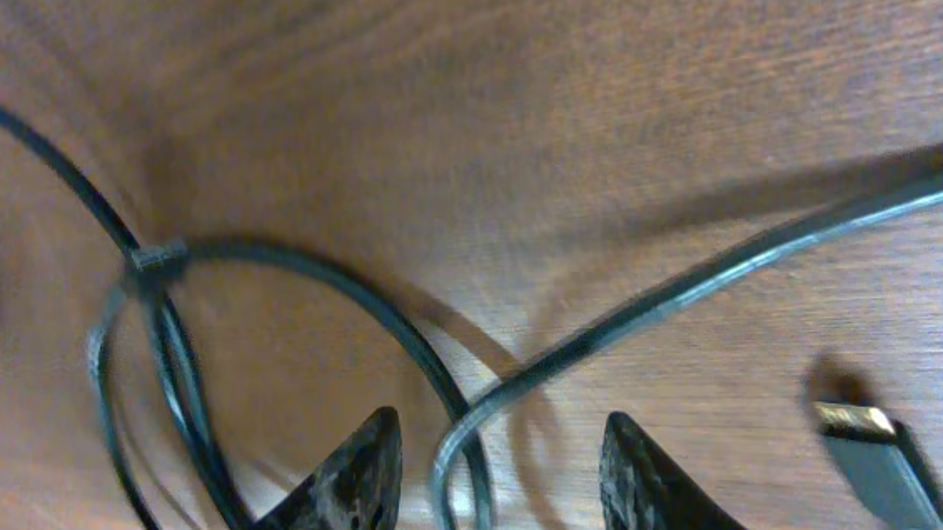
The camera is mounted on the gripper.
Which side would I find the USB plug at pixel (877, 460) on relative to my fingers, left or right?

right

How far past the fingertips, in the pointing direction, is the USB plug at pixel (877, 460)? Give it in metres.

0.012 metres

